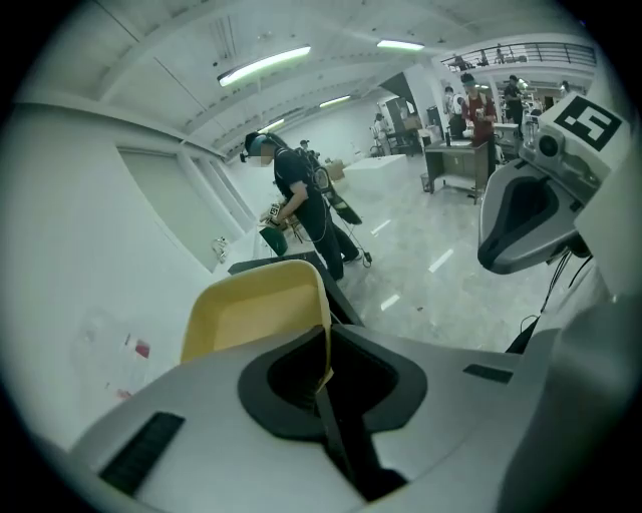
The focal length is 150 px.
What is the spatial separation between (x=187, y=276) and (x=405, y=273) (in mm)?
1882

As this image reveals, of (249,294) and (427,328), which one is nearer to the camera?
(249,294)

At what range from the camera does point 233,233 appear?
255.5cm

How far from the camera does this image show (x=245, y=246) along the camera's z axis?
152.0 centimetres

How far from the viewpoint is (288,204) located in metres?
1.058

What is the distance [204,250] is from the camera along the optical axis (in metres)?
1.419

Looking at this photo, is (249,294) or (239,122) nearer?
(249,294)

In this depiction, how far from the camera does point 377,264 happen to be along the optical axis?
61.94 inches

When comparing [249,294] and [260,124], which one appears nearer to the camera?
[249,294]

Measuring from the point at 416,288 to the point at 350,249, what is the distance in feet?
2.642

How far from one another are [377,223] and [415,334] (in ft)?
5.218

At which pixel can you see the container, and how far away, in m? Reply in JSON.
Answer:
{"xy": [255, 311], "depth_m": 0.155}

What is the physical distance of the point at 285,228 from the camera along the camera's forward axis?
3254mm

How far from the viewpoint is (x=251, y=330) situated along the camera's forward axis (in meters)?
0.149

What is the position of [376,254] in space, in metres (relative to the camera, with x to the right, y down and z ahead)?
(0.615, 0.003, 1.675)

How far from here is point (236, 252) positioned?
151.4cm

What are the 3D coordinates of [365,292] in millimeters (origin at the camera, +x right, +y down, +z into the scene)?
(406, 355, 1384)

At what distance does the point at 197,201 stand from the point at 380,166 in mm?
3016
